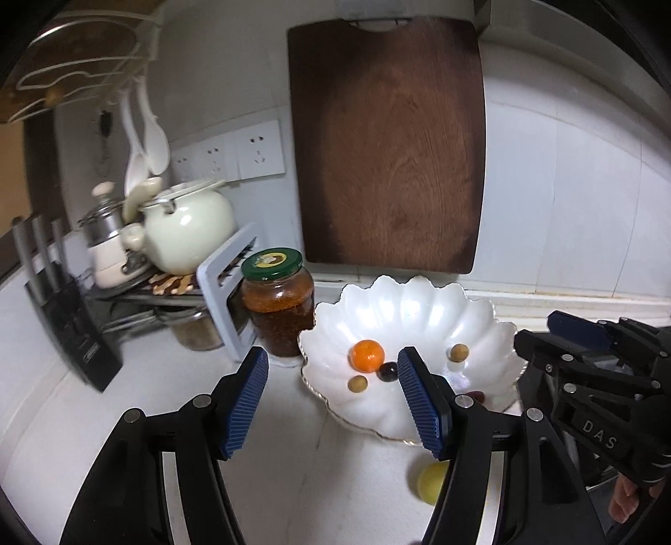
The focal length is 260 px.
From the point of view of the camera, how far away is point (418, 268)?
377 mm

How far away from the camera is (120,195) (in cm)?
33.0

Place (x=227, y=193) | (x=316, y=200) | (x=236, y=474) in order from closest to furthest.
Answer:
(x=236, y=474) → (x=316, y=200) → (x=227, y=193)

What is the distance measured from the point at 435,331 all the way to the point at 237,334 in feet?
0.989

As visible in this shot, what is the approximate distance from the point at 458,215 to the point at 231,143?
37.6 cm

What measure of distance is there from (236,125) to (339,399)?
1.432ft

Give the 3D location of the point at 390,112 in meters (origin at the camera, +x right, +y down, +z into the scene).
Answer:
(0.074, -0.222, 0.274)

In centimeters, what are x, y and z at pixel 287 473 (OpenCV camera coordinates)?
(-4.8, 20.4, 22.1)

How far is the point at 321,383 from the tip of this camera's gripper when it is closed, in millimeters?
163

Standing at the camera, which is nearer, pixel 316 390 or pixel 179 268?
pixel 316 390

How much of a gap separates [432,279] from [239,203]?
1.191 feet

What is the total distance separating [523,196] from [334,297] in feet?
1.218

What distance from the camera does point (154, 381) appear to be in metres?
0.333

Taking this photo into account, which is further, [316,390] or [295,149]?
[295,149]

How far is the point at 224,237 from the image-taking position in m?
0.360

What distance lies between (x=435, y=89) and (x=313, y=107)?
166mm

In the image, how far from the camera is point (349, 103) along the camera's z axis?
0.279m

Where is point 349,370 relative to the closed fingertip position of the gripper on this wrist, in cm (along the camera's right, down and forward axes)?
(2.3, 7.9, 19.9)

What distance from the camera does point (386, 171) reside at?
31.8cm

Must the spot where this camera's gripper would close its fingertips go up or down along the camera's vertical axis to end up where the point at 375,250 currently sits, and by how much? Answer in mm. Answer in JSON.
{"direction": "up", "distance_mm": 86}

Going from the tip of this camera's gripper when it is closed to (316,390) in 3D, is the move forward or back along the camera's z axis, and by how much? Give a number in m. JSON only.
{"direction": "forward", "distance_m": 0.117}

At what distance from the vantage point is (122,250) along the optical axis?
0.332 meters

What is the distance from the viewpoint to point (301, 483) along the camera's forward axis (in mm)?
211

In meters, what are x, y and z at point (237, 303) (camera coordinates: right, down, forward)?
(-0.138, 0.027, 0.356)

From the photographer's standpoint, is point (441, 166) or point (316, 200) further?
point (316, 200)

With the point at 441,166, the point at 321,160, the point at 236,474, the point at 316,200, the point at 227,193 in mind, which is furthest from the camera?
the point at 227,193

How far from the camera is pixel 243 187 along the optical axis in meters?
0.409
